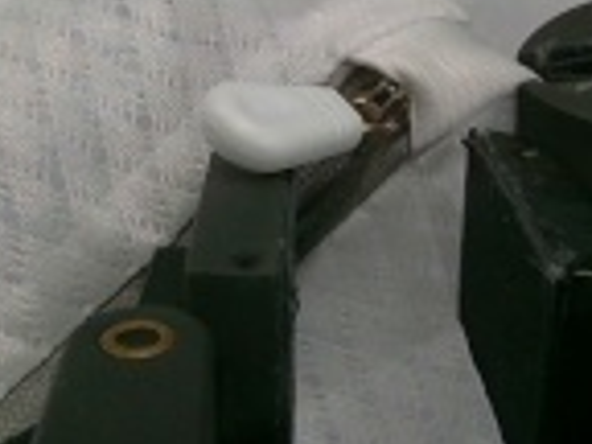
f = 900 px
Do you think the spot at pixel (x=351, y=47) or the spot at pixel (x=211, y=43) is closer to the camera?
spot at pixel (x=351, y=47)
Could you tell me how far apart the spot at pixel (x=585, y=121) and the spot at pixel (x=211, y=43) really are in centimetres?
6.7
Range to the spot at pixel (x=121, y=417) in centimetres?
6.1
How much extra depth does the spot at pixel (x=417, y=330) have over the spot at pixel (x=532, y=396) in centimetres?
6.0
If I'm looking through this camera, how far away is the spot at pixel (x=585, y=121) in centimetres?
10.0
